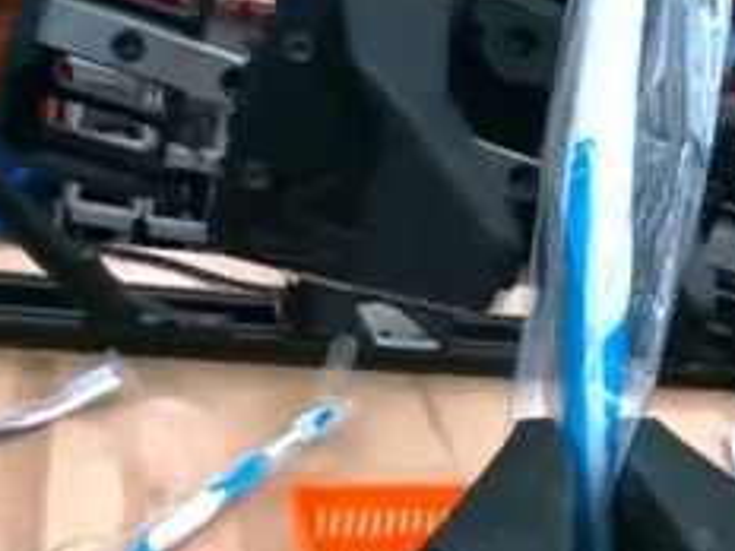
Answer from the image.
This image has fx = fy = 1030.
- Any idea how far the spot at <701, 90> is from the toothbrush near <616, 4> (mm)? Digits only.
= 15
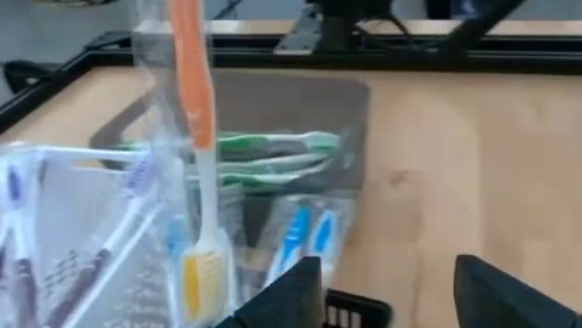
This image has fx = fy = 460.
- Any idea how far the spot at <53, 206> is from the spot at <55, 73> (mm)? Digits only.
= 339
